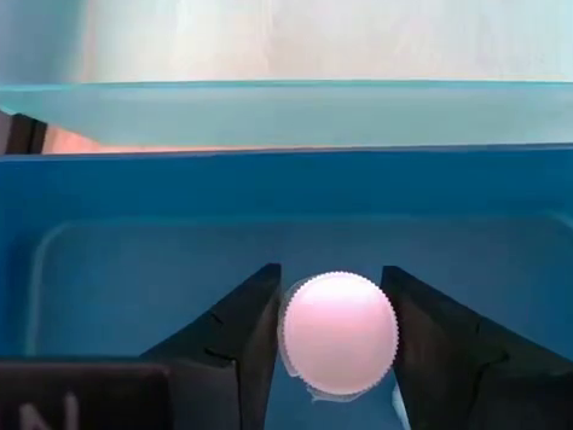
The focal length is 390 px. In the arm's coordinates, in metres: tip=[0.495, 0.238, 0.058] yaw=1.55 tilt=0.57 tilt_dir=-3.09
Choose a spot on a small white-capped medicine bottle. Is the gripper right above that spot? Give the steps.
Small white-capped medicine bottle: pixel (339, 333)
Going straight down, the gripper lands at: (333, 284)
Gap right in the image ~ 0.000 m
Gap up in the image ~ -0.011 m
Image right, in the arm's axes = (cos(yaw), sin(yaw)) = (cos(1.55), sin(1.55)) = (0.021, 1.000)
Image up, in the arm's axes = (-sin(yaw), cos(yaw)) = (-1.000, 0.021)
Move = gap right * image right + gap up * image up = 0.000 * (0.021, 1.000) + (-0.011) * (-1.000, 0.021) = (0.011, 0.000) m
Goal = tip + move = (0.495, 0.238) + (0.011, 0.000) = (0.506, 0.238) m
Length of the move = sqrt(0.011**2 + 0.000**2) = 0.011 m
Lined up (within 0.02 m)? 0.011 < 0.02, so yes
